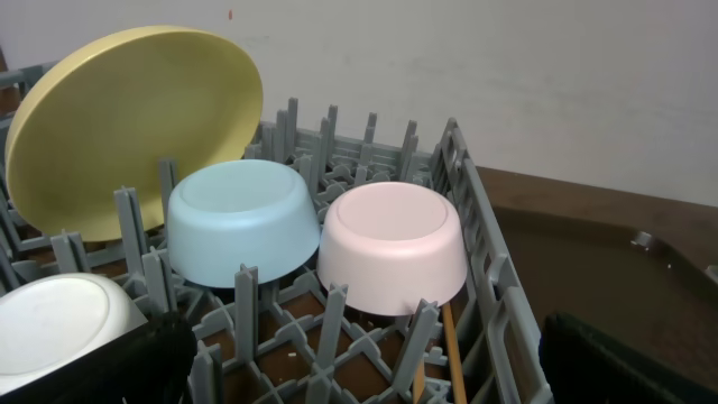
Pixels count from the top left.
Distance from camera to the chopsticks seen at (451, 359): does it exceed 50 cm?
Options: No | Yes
No

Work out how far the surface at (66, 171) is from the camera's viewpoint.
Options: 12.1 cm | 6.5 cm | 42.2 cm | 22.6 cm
22.6 cm

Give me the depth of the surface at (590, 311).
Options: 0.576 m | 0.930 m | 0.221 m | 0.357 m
0.357 m

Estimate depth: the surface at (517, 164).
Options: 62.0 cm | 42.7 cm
62.0 cm

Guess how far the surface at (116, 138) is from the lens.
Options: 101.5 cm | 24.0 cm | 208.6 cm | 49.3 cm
24.0 cm

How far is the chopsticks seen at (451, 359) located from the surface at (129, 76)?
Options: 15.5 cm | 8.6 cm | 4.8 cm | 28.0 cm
28.0 cm

